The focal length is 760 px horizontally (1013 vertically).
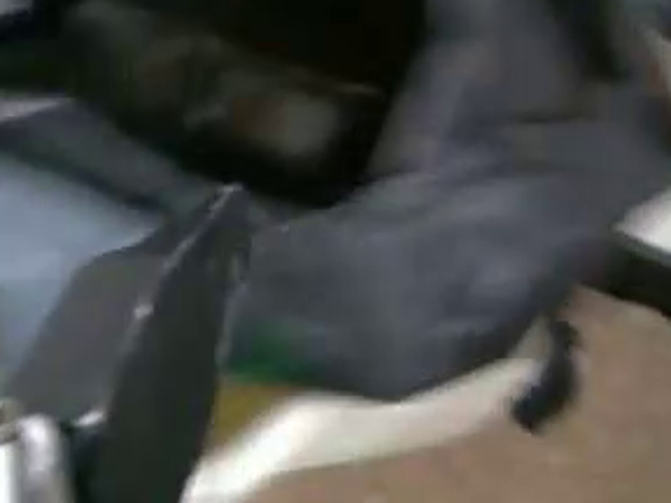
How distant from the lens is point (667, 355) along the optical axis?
59.5 centimetres

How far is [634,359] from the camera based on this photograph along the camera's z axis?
0.599 m

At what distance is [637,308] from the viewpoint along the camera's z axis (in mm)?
621

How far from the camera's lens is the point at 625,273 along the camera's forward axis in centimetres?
61.4

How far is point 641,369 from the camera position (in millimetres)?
594

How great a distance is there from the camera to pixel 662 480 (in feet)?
1.777
